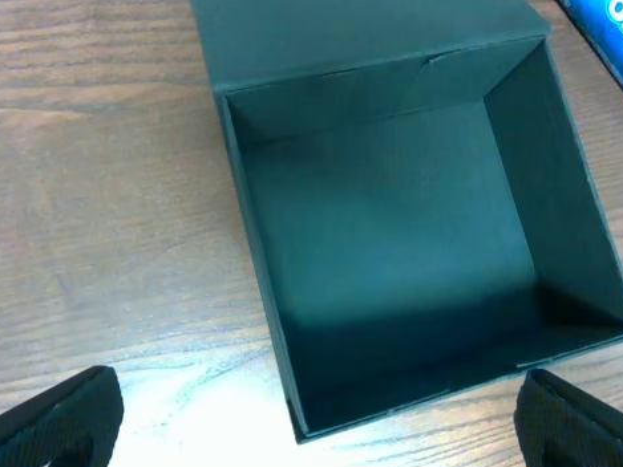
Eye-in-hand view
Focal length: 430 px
Query: I'm aiming for the box near (440, 271): left or right from here?
Result: right
Query: Determine the axial distance between the fingertips and the box near (440, 271). (in meters) Roughly is fine.
Result: 0.19 meters
